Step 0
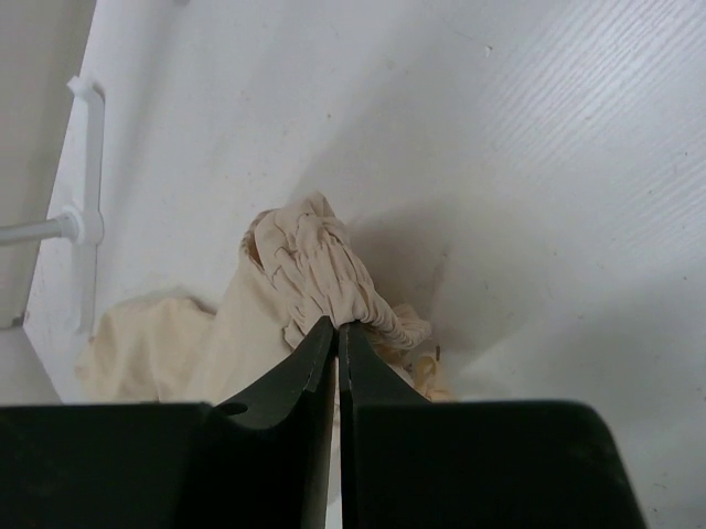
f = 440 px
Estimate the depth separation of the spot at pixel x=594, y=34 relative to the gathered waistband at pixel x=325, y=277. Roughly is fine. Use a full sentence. With the gathered waistband at pixel x=325, y=277 set to zero depth, the spot at pixel x=594, y=34 sits at 0.06 m.
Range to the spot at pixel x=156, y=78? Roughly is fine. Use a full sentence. The distance between the lens and the spot at pixel x=156, y=78 is 0.44 m.
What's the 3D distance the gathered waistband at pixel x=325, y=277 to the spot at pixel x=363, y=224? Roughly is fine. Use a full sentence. The direct distance between the gathered waistband at pixel x=325, y=277 and the spot at pixel x=363, y=224 works out to 0.18 m.
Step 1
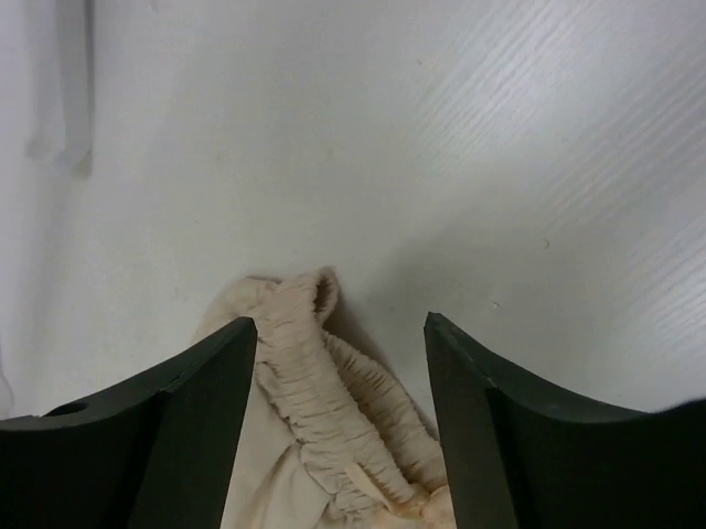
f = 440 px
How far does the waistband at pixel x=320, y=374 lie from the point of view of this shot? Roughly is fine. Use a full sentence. The distance from the camera to the waistband at pixel x=320, y=374 is 0.25 m.
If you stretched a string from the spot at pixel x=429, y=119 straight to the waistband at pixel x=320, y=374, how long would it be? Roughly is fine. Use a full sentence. Between the spot at pixel x=429, y=119 and the waistband at pixel x=320, y=374, the distance is 0.15 m.
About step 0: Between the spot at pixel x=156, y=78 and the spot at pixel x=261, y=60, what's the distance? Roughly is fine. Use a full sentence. The estimated distance from the spot at pixel x=261, y=60 to the spot at pixel x=156, y=78 is 0.15 m.
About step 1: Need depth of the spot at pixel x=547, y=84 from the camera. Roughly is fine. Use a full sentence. The camera is separated from the spot at pixel x=547, y=84 by 0.18 m.
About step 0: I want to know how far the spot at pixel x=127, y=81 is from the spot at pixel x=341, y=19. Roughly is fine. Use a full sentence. The direct distance between the spot at pixel x=127, y=81 and the spot at pixel x=341, y=19 works out to 0.29 m.
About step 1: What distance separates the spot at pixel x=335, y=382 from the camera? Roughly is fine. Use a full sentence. The camera is separated from the spot at pixel x=335, y=382 by 0.25 m.
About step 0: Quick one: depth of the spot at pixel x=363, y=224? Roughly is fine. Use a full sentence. The scene depth at the spot at pixel x=363, y=224 is 0.33 m.
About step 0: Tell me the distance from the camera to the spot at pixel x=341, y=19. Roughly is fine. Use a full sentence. The estimated depth of the spot at pixel x=341, y=19 from the camera is 0.30 m.
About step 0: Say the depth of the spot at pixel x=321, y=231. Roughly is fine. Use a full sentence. The spot at pixel x=321, y=231 appears at a camera distance of 0.16 m.
